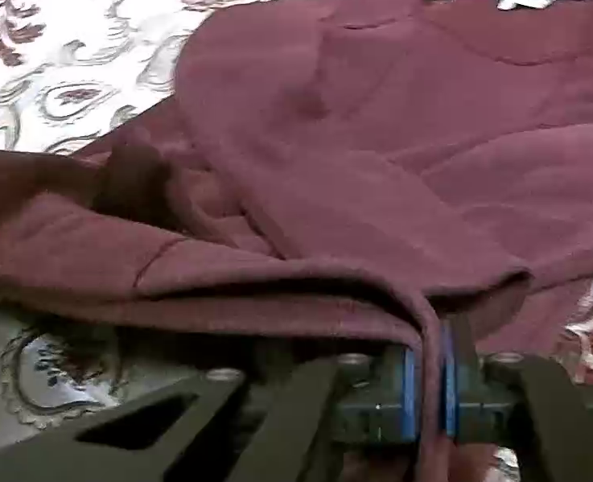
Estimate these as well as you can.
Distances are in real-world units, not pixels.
the point at (335,395) distance from the point at (273,10) - 434 millimetres
the point at (492,410) or the point at (273,10) in front - The point at (492,410)
the point at (492,410) distance from the point at (354,12) - 478 millimetres
extra camera distance the point at (108,81) compared to the point at (225,135) - 114 millimetres
the point at (225,135) distance from the point at (290,438) - 312 millimetres
